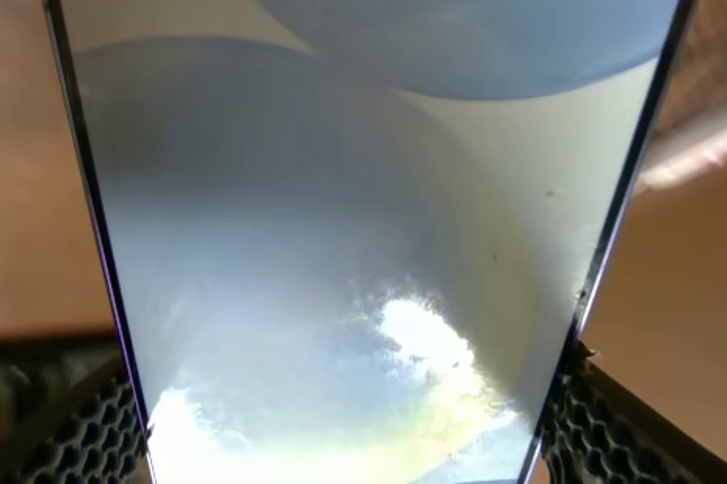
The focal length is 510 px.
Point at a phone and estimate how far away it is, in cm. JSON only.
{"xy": [364, 91], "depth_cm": 6.4}
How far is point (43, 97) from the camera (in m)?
0.154
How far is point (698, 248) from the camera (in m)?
0.815
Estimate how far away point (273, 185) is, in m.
0.070
